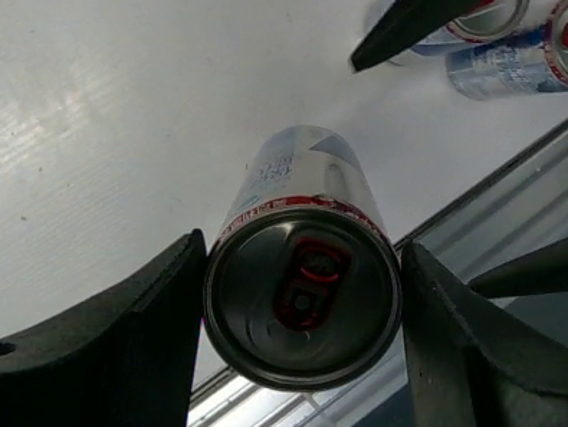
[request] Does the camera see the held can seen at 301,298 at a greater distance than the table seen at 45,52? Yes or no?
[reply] No
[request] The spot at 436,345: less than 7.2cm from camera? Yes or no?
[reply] No
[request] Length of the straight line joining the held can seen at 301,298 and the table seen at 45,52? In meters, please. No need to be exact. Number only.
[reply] 0.30
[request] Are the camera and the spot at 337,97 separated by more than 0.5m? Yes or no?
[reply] No
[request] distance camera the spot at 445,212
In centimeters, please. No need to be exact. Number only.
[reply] 42
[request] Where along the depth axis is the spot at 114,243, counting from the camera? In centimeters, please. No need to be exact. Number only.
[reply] 39
